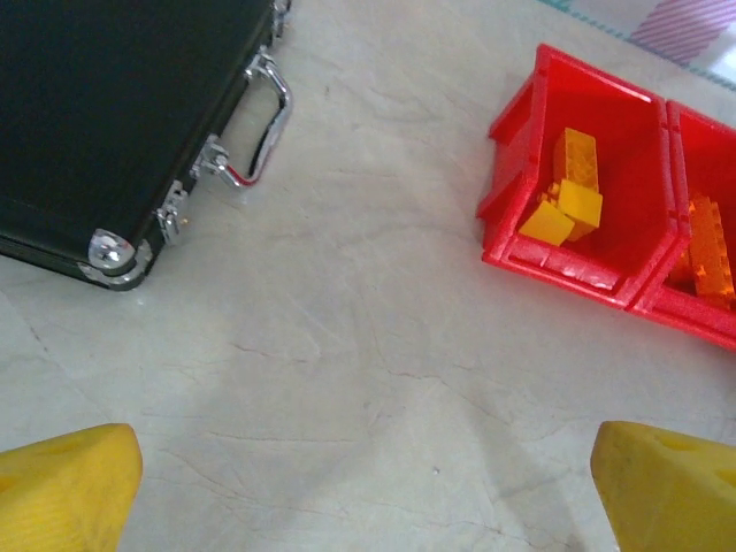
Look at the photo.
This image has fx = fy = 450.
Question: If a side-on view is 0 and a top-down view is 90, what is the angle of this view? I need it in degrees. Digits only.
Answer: 62

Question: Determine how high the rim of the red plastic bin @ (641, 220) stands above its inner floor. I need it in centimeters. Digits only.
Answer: 7

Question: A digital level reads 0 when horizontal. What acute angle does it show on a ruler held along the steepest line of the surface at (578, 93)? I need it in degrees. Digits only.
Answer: 87

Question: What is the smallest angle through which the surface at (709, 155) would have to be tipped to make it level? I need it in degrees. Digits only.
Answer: 87

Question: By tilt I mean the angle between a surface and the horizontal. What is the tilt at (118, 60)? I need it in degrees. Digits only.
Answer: 0

